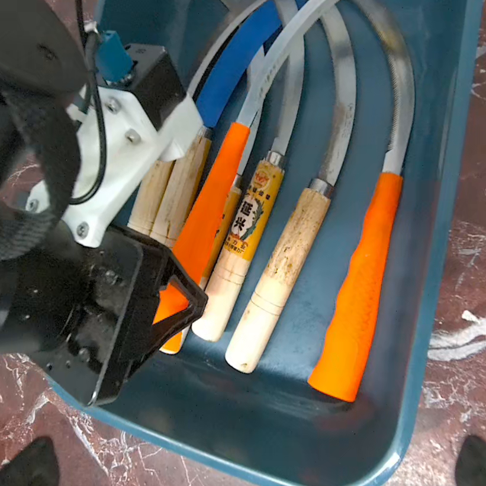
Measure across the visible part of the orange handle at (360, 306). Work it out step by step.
Real size ~ 14.0 cm
Endpoints: (330, 394), (402, 185)
Size in pixels = sqrt((402 - 330)**2 + (394 - 185)**2) = 221 px
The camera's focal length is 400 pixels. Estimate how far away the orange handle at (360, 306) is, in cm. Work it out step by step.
Depth = focal length * real size / size in pixels = 400 * 14.0 / 221 = 25.3 cm
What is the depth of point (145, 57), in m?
0.191
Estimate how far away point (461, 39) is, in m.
0.213
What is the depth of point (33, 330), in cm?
15.8
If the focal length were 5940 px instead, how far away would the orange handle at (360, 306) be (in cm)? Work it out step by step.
Depth = focal length * real size / size in pixels = 5940 * 14.0 / 221 = 376.3 cm
